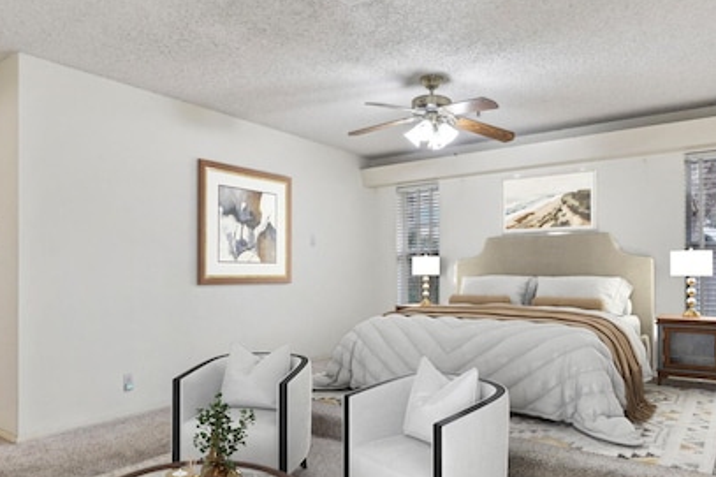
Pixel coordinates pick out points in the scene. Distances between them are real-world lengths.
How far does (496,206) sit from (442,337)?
271 centimetres

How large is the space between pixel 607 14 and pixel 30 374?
14.5 ft

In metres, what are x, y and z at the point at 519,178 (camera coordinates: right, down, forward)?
(1.84, -0.67, 6.04)

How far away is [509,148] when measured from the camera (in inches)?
235

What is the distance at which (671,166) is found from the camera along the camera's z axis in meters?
5.03

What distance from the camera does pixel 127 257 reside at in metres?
4.49

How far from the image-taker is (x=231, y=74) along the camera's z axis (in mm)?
4314

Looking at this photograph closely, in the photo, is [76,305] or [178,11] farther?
[76,305]

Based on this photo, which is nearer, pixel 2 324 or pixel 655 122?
pixel 2 324

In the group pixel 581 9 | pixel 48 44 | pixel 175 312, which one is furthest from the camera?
pixel 175 312

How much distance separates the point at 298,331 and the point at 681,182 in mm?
4184

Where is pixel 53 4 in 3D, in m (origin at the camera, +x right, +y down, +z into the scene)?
(-1.69, -1.30, 3.25)

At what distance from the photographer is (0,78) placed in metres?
4.12

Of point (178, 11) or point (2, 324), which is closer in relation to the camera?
point (178, 11)

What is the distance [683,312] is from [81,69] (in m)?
5.50

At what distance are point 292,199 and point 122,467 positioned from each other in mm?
3343

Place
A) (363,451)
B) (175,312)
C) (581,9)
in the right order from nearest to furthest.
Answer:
(363,451)
(581,9)
(175,312)

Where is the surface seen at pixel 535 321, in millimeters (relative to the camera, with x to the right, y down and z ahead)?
(1334, 621, 3918)

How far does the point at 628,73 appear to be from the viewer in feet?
13.4

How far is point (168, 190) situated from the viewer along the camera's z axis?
4.82m

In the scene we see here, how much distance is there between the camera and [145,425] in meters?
4.11

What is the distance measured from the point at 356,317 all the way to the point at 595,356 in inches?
154

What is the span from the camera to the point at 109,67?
165 inches
